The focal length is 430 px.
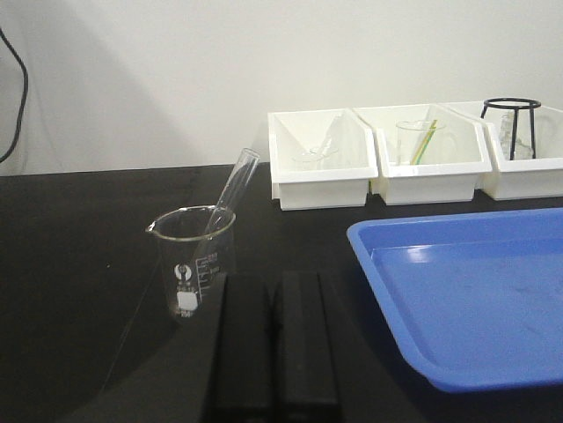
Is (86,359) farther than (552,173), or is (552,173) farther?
(552,173)

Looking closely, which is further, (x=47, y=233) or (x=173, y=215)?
(x=47, y=233)

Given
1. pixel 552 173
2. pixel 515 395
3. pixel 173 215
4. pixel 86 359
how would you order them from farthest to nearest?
pixel 552 173
pixel 173 215
pixel 86 359
pixel 515 395

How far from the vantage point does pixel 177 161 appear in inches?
35.58

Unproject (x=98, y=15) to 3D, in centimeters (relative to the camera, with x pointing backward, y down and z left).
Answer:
(-80.5, -32.8, 31.6)

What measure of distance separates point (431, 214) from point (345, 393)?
1.925ft

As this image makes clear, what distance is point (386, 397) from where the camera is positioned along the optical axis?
7.1cm

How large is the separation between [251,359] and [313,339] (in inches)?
0.50

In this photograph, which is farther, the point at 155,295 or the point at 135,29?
the point at 135,29

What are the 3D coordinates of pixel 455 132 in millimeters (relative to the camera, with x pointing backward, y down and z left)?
(-686, -96, -289)

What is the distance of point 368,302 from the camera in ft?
1.415

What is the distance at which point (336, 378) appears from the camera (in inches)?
2.97

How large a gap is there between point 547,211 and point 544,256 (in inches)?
2.69

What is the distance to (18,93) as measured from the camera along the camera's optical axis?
2.786ft

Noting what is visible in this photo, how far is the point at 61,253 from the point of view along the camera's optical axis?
0.571 m

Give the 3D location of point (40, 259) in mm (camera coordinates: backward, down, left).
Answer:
(-558, 84, 294)

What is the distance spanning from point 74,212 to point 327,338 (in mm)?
694

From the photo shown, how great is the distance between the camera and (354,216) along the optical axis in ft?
2.061

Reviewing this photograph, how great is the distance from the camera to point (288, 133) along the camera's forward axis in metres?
0.813

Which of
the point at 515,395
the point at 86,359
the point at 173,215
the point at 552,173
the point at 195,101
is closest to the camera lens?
the point at 515,395

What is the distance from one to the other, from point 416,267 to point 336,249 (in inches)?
3.80

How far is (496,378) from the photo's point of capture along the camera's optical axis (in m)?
0.297

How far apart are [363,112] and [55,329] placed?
613mm
